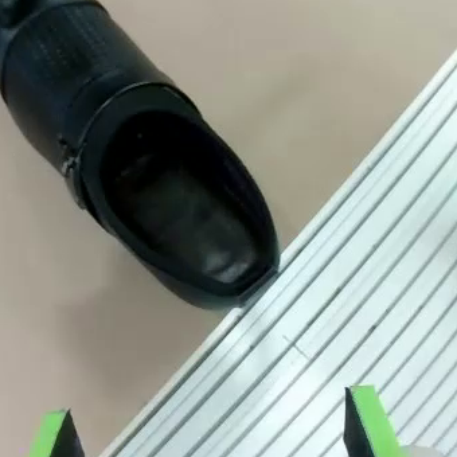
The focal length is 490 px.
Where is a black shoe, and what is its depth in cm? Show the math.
Pixel: (223, 234)
Opposite edges: (67, 182), (172, 83)
Apparent span = sqrt((172 - 67)^2 + (182 - 83)^2) = 144 px
True span: about 7.4 cm
Distance from the camera = focal length * true span / apparent span = 490 * 7.4 / 144 = 25.2 cm
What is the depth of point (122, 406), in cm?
33.3
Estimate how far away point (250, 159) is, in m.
0.324
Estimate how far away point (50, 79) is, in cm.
24.2
